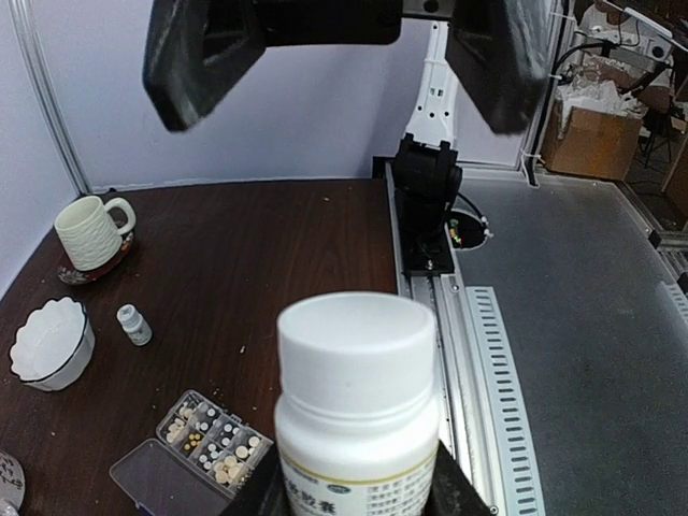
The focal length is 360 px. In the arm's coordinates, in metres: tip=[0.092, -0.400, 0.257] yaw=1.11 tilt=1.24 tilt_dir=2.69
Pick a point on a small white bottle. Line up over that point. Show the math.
Small white bottle: pixel (132, 321)
Where the gripper would land: (357, 456)
Gap right in the picture ≈ -0.271 m
Gap up in the picture ≈ 0.195 m
Picture right, in the arm's axes = (cos(yaw), sin(yaw)) = (cos(1.11), sin(1.11)) = (0.445, 0.896)
Picture up, in the arm's axes = (-sin(yaw), cos(yaw)) = (-0.896, 0.445)
Move = gap right × picture right + gap up × picture up = -0.271 × (0.445, 0.896) + 0.195 × (-0.896, 0.445) = (-0.295, -0.156) m
Target = tip + move = (0.092, -0.400) + (-0.295, -0.156) = (-0.203, -0.556) m
Length of the move = √((-0.295)² + (-0.156)²) = 0.334 m
Lined up already (within 0.02 m)? 0.334 ≥ 0.02, so no
